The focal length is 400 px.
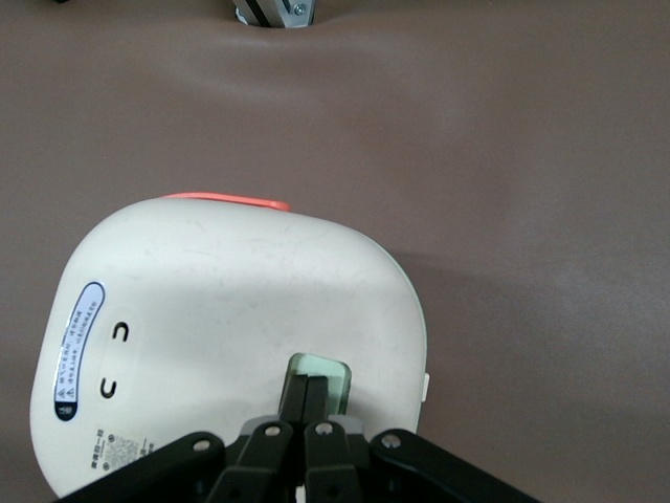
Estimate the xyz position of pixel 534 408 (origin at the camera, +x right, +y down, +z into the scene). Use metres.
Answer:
(0.146, 0.117, 0.300)

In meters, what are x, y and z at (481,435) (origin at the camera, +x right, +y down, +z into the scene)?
(0.107, 0.139, 0.305)

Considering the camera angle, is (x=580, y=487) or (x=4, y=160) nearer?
(x=580, y=487)

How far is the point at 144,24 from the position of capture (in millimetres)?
433

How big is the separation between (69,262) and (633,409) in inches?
14.51

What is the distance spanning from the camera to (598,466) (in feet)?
0.936

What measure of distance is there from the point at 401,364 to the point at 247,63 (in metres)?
0.348

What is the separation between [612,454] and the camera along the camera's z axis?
0.933 feet

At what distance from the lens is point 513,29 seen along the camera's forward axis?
342 millimetres

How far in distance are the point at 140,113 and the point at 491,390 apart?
0.424m

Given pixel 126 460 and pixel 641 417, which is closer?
pixel 126 460

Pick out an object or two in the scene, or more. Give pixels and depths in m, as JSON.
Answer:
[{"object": "blue-edged oval label", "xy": [79, 351], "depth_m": 0.179}]

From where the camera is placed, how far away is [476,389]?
0.310 metres

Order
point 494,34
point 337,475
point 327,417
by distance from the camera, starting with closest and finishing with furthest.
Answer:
point 337,475, point 327,417, point 494,34

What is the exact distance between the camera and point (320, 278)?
0.163 metres

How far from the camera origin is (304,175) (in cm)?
36.7

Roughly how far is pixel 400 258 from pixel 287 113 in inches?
6.82

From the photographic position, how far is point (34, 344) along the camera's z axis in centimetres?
40.8
